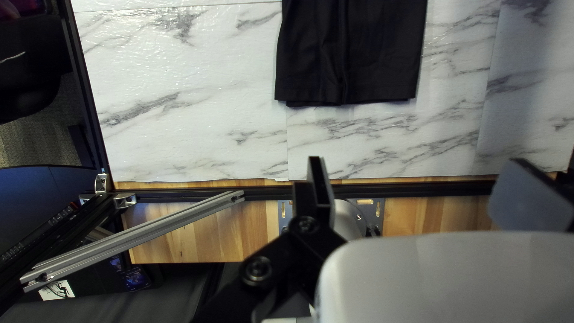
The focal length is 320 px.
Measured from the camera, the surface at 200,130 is 52 centimetres away.
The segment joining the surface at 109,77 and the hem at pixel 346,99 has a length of 37 centimetres.
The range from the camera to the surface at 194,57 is 48 centimetres.
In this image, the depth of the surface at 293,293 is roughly 10 centimetres.
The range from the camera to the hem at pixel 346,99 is 48 centimetres.
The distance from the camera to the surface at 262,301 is 9 centimetres.
